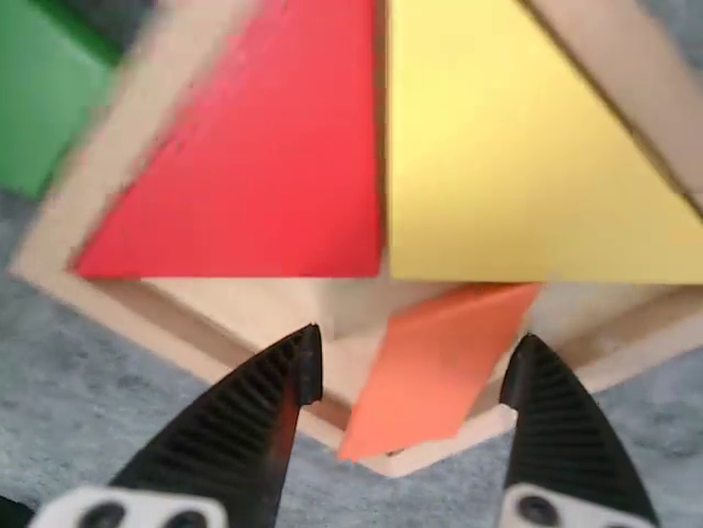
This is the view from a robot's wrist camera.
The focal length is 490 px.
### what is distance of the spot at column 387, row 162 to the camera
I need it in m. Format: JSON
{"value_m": 0.089}

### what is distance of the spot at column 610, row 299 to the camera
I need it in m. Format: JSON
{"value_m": 0.112}

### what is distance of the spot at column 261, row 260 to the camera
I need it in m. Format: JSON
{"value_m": 0.103}

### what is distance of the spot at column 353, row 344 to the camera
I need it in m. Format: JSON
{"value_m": 0.129}

